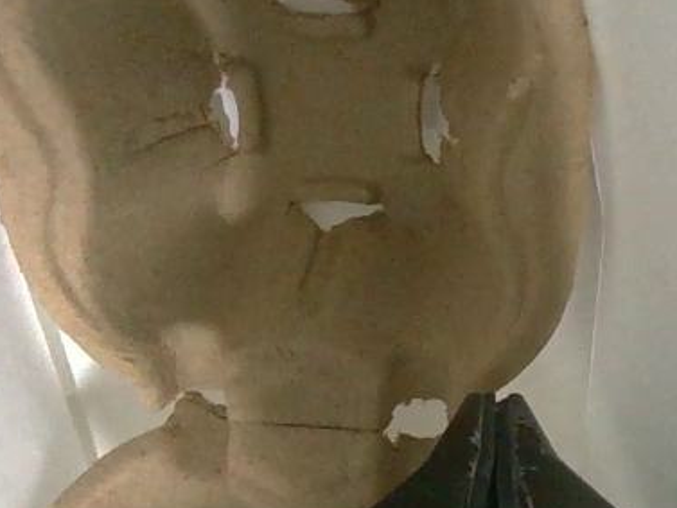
Distance from camera to the spot at [38, 200]: does it exceed 0.08 meters? True or false?
Answer:
True.
Depth estimate for the spot at [356, 318], please. In m, please. No need to be exact.
Answer:
Roughly 0.15 meters from the viewpoint.
Can you tell how far the spot at [379, 472] is from the camera (m)? No need to be exact.
Answer:
0.14 meters or so.
What distance is the spot at [94, 289] from the camera at (m)? No need to be exact.
Answer:
Close to 0.14 meters.
If I'm looking through this camera, how far away is the spot at [87, 241] (m)? No need to be exact.
Answer:
0.14 meters.
What's the depth of the spot at [103, 117] in this frame (m)? No need to be exact.
Answer:
It's 0.14 meters away.
Report the depth value at the spot at [205, 33]. In m, please. No need to be exact.
Answer:
0.15 meters or so.
What's the as-the-crow-flies distance from the spot at [94, 289] to the spot at [205, 33] (m)? No need to be exact.
Answer:
Around 0.05 meters.
